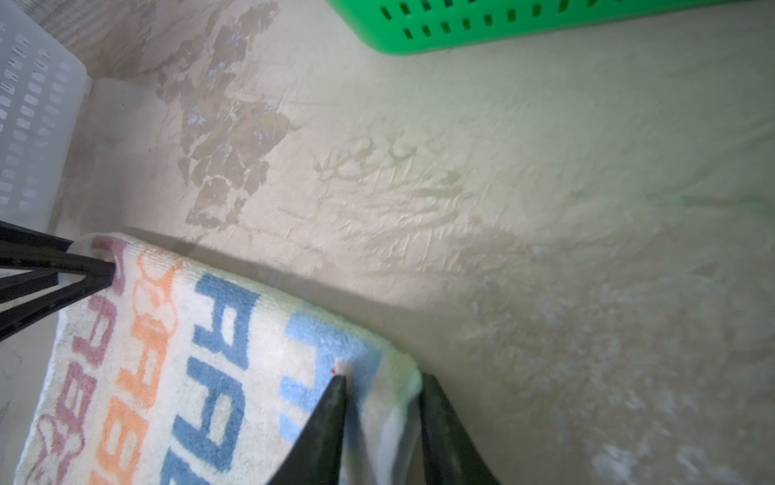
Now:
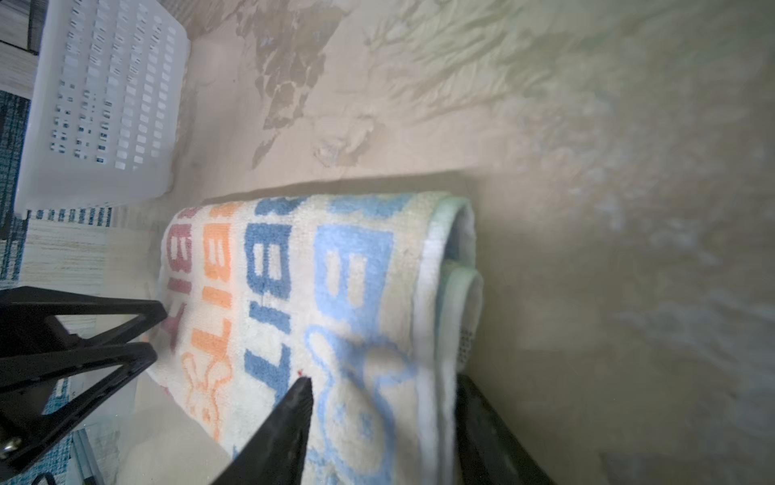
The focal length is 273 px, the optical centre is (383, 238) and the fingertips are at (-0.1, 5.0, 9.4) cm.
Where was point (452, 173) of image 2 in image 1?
[408, 341]
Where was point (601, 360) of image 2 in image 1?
out of view
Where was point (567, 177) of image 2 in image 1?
[519, 380]
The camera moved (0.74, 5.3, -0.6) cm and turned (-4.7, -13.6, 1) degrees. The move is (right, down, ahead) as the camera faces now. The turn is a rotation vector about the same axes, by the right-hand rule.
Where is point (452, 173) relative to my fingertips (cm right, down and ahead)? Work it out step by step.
In image 1: (408, 341)
Lens distortion: small
With the camera's turn undone = (408, 341) rotated by (4.7, 13.6, -1) degrees = (476, 320)
Disparity in y = 320 - 173 = 147 px
Pixels from centre = 320 - 238 = 82 px
Depth = (focal length * move down - pixels from centre * move ahead) / disparity = (273 * 5.3 - 82 * (-0.6)) / 147 = (1446.9 - (-49.2)) / 147 = 1496.1 / 147 = 10.2 cm
Right of the camera = (x - centre x) * depth / focal length = (452 - 383) * 10.2 / 273 = 2.6 cm
Down from the camera = (y - centre y) * depth / focal length = (173 - 238) * 10.2 / 273 = -2.4 cm
Offset = (right, down, depth) - fingertips = (2.6, -2.4, 10.2) - (-0.1, 5.0, 9.4) = (2.7, -7.4, 0.8) cm
Between the fingers? no
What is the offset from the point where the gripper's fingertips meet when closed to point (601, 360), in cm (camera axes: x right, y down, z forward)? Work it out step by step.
In image 1: out of view, so can't triangulate
Depth by eye: about 7.6 cm
Right of the camera: about 6.1 cm
Down from the camera: about 3.2 cm
Offset = (right, down, depth) - fingertips = (6.1, 3.2, 7.6) - (-0.1, 5.0, 9.4) = (6.2, -1.8, -1.8) cm
Between the fingers? no
